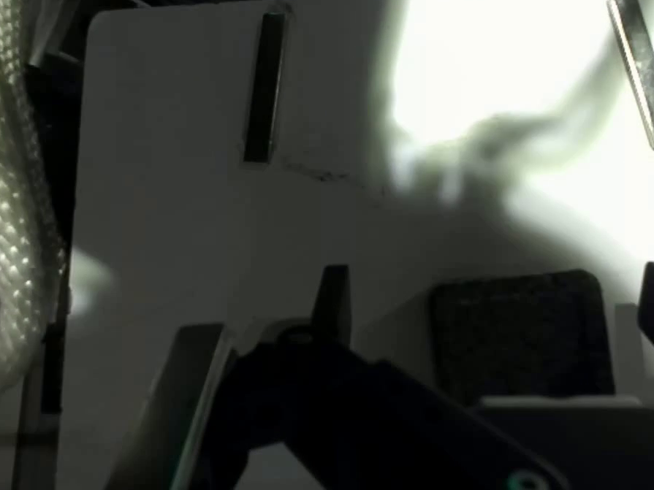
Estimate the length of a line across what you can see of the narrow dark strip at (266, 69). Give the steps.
True size ≈ 6.0 cm
Edge pixels: (256, 162), (273, 12)
Size in pixels = √((273 - 256)² + (162 - 12)²) = 151 px
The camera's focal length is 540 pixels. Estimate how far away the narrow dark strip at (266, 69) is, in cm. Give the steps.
Depth = focal length × true size / size in pixels = 540 × 6.0 / 151 = 21.5 cm
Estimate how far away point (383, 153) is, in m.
0.196
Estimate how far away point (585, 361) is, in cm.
16.3
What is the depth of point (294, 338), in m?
0.112
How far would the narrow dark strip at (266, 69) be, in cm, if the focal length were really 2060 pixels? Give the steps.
Depth = focal length × true size / size in pixels = 2060 × 6.0 / 151 = 81.9 cm
